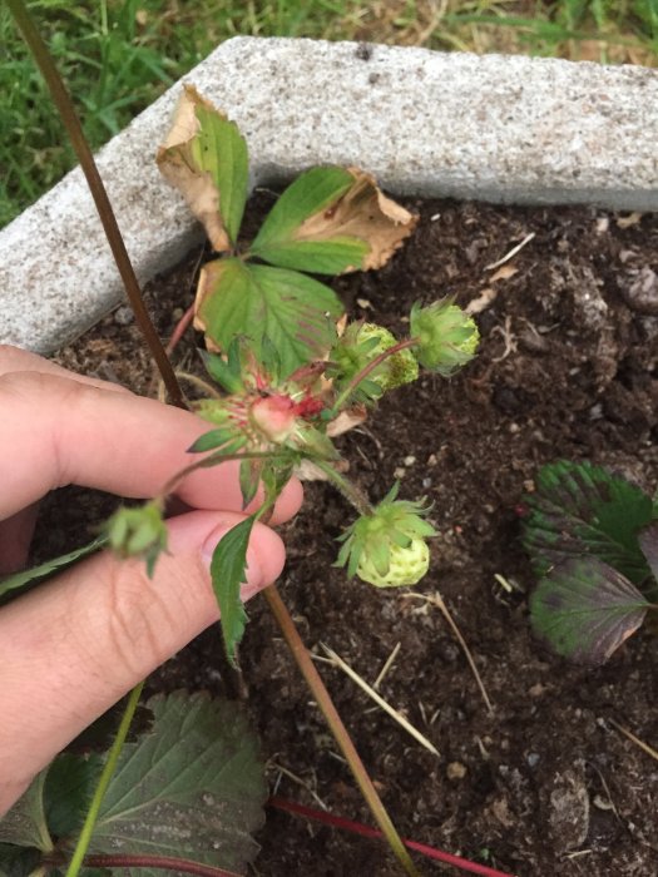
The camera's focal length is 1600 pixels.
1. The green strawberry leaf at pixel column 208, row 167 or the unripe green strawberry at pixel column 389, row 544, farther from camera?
the green strawberry leaf
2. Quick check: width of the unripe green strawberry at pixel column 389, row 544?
approx. 17mm
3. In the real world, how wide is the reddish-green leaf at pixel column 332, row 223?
approx. 25mm
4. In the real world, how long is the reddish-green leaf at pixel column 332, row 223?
approx. 39mm
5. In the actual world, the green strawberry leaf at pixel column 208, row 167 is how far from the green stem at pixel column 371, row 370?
approx. 87mm
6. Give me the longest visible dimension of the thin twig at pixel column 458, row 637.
approx. 33mm
